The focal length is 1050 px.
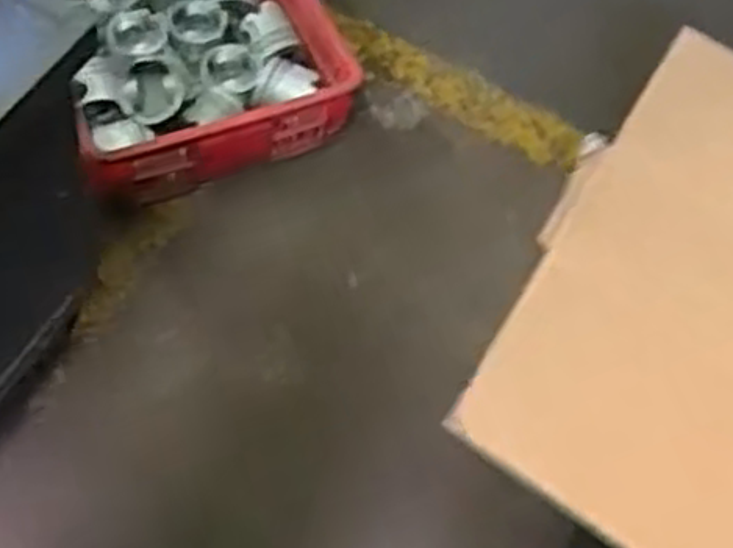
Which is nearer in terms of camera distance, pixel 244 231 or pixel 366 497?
pixel 366 497

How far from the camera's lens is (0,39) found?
931 millimetres

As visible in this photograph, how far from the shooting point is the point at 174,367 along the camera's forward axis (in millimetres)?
1415

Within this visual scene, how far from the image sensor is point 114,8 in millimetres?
1609

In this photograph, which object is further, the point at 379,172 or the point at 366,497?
the point at 379,172

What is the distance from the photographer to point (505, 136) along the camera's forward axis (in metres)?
1.639

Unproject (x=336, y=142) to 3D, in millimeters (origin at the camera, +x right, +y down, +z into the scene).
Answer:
(-47, -205, 1641)

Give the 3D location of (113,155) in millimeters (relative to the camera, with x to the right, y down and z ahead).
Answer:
(-343, -159, 1394)

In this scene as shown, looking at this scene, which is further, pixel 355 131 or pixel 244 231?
pixel 355 131

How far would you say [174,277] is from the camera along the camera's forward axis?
4.721ft

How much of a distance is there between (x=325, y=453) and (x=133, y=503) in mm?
260

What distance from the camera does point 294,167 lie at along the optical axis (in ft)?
5.266

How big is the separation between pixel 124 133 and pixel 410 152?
44.9 centimetres

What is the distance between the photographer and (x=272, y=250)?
1.515 metres

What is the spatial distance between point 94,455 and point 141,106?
18.87 inches

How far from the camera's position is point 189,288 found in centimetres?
142.8

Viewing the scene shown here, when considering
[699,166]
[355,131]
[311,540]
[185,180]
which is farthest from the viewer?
[355,131]

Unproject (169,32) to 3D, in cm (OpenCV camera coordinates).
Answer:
(-30.4, -37.4, 158.3)

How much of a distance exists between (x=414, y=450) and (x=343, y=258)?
0.301m

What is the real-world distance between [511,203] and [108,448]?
664mm

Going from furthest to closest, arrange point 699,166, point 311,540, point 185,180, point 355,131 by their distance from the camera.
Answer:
point 355,131, point 185,180, point 311,540, point 699,166

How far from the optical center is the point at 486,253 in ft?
5.009

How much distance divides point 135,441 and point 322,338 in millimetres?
284
